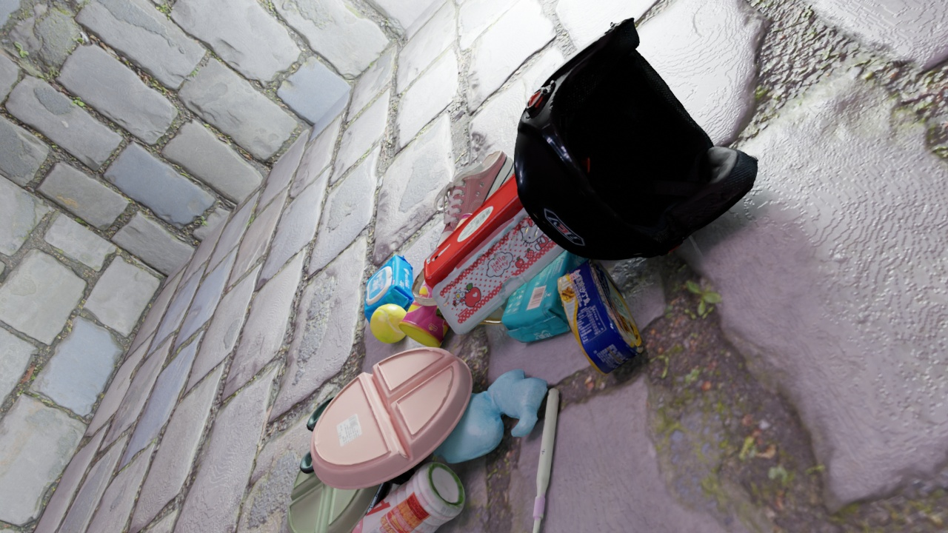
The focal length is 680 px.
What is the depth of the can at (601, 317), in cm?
75.2
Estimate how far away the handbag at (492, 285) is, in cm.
98.7
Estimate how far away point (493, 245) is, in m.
0.87
